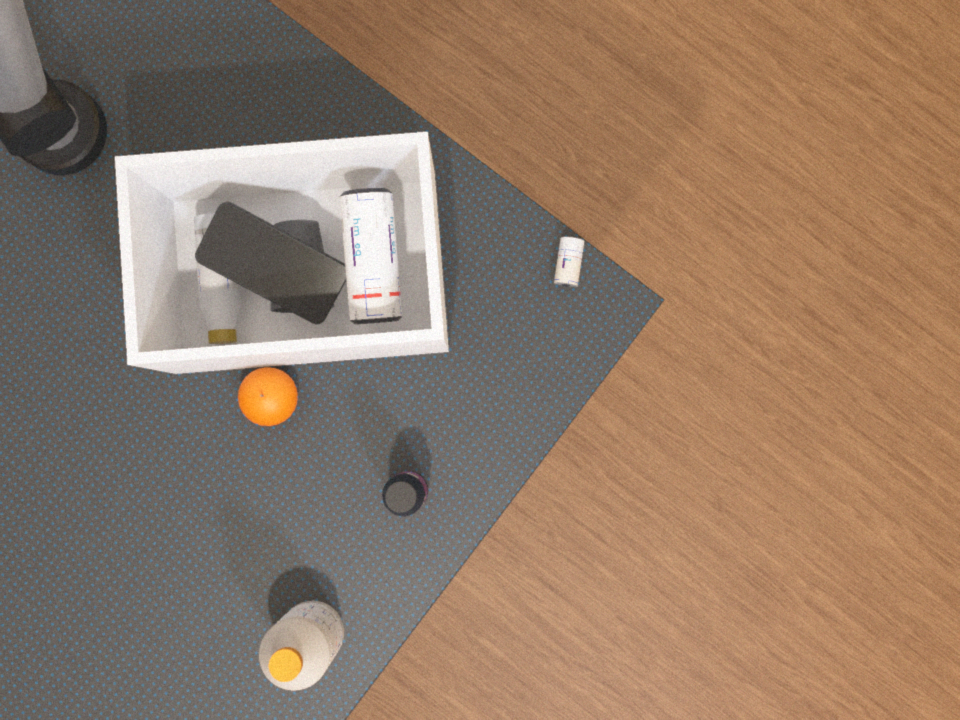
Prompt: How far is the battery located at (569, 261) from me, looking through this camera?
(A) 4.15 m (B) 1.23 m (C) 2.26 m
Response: (B) 1.23 m

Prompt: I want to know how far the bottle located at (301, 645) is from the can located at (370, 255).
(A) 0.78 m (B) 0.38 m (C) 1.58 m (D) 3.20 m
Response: (B) 0.38 m

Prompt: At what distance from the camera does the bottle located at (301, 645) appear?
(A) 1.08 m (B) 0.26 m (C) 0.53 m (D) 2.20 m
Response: (A) 1.08 m

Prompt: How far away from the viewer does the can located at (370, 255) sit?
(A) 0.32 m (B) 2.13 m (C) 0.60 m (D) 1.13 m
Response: (D) 1.13 m

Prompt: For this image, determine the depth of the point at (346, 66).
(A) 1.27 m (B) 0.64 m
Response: (A) 1.27 m

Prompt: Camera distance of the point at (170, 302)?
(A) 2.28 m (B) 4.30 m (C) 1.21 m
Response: (C) 1.21 m

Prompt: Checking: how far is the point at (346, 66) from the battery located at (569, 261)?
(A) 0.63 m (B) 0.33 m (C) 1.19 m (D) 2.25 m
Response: (B) 0.33 m

